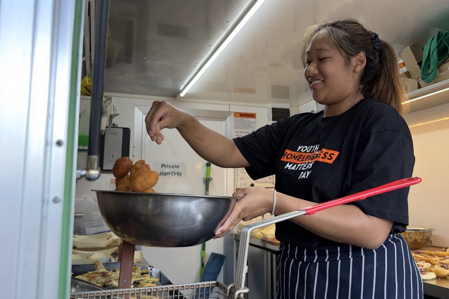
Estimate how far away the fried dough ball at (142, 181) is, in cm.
103.4
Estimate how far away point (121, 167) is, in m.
1.150
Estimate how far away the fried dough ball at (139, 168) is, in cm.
106.3
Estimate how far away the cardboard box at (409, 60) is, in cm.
271.5
